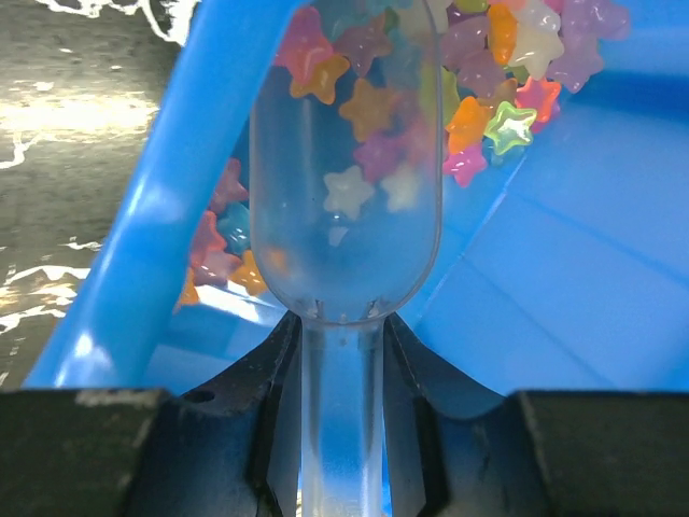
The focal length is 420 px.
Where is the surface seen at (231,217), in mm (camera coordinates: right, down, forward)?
(-49, -19, 176)

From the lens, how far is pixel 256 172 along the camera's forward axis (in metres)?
0.126

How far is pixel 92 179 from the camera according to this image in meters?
0.167

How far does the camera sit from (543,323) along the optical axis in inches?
6.81

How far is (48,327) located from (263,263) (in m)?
0.133

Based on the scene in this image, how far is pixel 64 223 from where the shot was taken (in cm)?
17.2

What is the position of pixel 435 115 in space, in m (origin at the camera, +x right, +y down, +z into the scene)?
(0.027, -0.046, 0.131)

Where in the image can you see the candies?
(488, 68)

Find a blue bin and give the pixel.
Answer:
(560, 269)

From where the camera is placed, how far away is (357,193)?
0.395ft

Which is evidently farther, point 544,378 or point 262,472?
point 544,378

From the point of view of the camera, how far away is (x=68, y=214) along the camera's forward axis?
6.71 inches

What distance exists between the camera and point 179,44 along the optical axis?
155 mm

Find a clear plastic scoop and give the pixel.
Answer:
(345,215)

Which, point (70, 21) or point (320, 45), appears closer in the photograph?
point (320, 45)

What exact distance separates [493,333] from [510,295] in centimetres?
1.9

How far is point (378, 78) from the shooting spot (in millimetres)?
120

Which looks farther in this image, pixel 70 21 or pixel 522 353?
pixel 522 353
